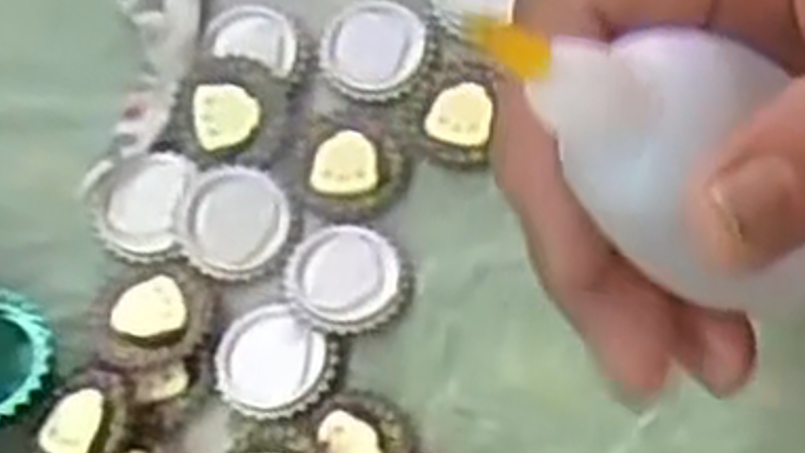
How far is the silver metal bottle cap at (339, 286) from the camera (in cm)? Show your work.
Endpoints: (283, 280), (411, 280)
Physical span ≈ 3.0 cm
Span in the image = 411 − 283 = 128 px
Focal length ≈ 1580 px
Distance = focal length × physical span ÷ span in the image = 1580 × 3.0 ÷ 128 = 37.0 cm
